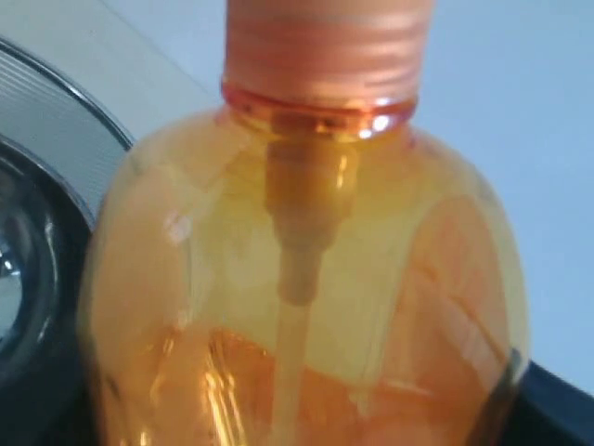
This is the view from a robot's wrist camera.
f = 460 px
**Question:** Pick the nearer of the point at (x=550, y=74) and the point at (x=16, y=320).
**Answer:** the point at (x=16, y=320)

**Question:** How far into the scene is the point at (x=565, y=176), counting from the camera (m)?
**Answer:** 0.38 meters

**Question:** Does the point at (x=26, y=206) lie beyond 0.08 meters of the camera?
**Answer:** yep

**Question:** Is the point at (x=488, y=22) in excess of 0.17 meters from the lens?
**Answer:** yep

